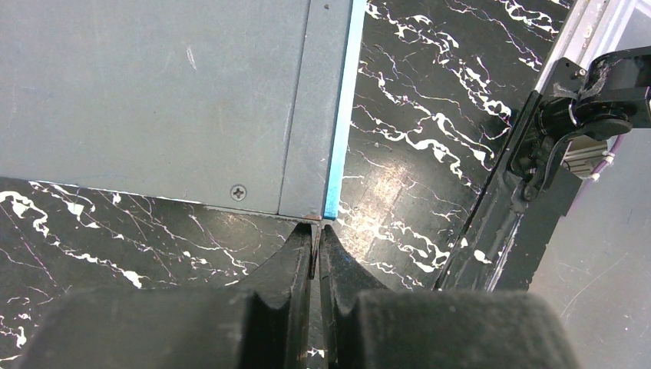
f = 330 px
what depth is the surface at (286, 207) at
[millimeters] Somewhere near 112 millimeters.
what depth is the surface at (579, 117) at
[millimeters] Somewhere near 409 millimeters.
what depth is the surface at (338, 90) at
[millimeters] Somewhere near 115 millimeters.
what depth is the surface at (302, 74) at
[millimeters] Somewhere near 115 millimeters.
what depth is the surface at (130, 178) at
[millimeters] Somewhere near 111 millimeters.
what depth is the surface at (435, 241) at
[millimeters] Somewhere near 455 millimeters.
